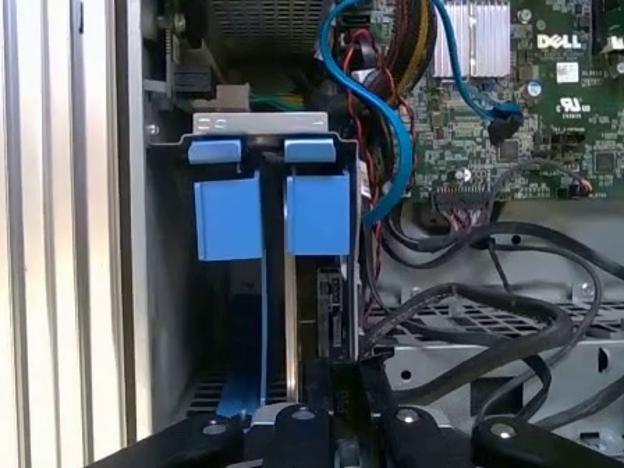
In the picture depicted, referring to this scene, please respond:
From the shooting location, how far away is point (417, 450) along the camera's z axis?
9.2 cm

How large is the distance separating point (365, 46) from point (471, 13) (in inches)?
2.99

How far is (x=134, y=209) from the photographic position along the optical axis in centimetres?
16.7

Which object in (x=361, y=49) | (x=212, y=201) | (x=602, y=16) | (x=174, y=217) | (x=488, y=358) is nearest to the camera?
(x=212, y=201)

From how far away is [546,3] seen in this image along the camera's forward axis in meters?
0.319

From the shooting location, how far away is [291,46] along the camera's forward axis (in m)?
0.279

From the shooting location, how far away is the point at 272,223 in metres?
0.194

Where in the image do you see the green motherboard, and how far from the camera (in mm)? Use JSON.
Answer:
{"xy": [575, 38], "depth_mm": 322}

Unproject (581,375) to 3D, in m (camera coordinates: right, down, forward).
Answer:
(0.121, 0.064, 0.253)

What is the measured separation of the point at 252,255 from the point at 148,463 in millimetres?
94

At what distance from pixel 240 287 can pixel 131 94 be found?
17.9 centimetres

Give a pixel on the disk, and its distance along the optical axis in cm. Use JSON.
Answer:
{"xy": [301, 336], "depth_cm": 19.0}

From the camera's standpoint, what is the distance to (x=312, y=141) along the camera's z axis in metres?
0.179

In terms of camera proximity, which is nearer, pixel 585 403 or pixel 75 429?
pixel 585 403

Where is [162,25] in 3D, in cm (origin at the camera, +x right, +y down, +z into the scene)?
(-5.3, -7.4, 19.1)

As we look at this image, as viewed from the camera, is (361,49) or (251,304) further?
(251,304)

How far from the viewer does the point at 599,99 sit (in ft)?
1.070

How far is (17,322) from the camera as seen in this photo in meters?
0.321

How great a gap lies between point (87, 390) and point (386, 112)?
24.3cm

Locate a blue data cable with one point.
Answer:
(396, 124)
